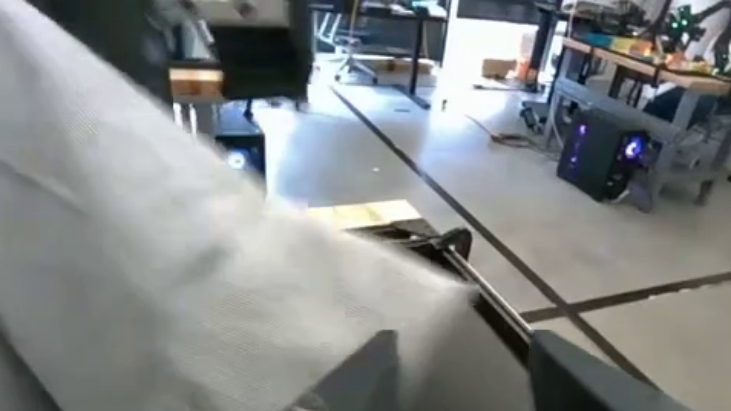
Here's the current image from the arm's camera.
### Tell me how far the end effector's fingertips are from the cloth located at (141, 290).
0.097 metres

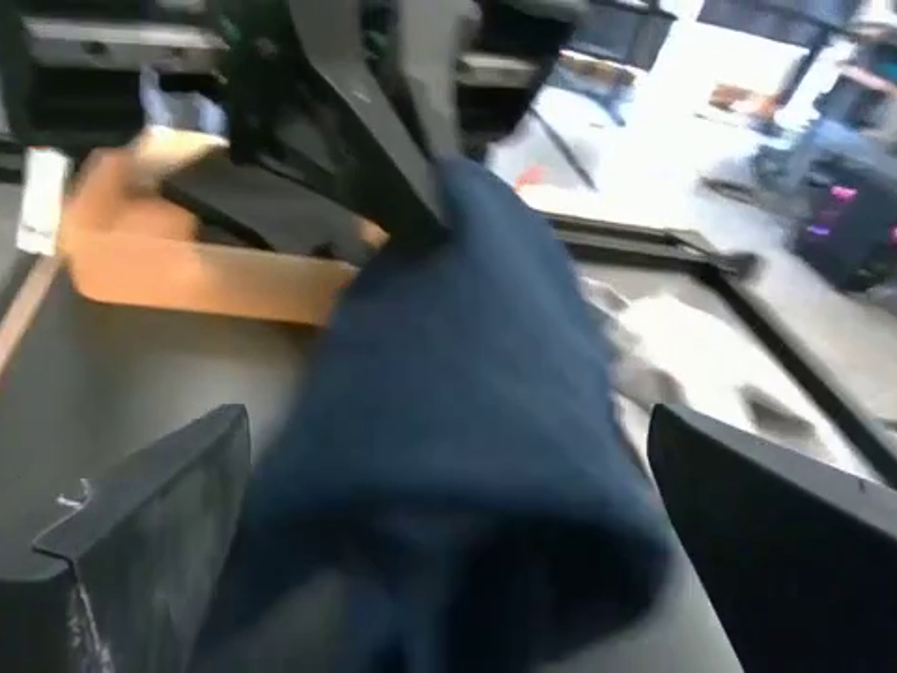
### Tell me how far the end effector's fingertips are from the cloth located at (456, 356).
0.029 metres

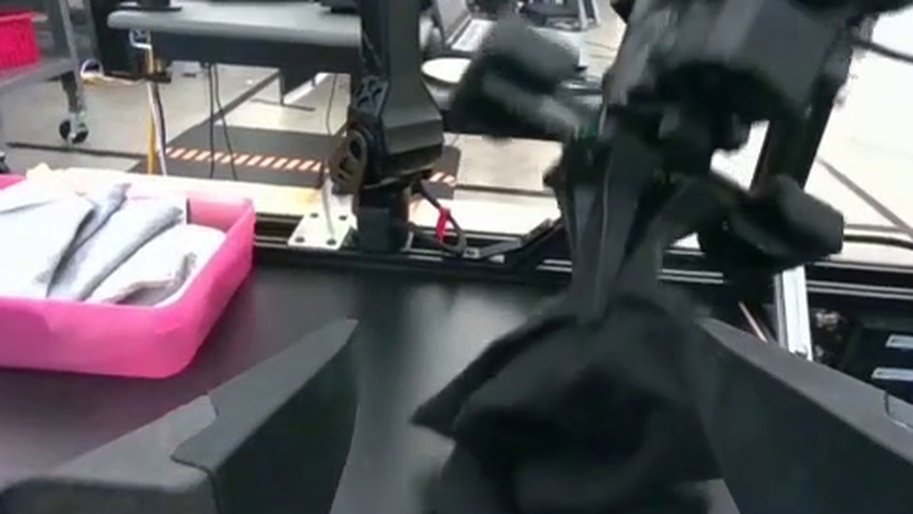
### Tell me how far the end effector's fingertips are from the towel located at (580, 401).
0.174 metres

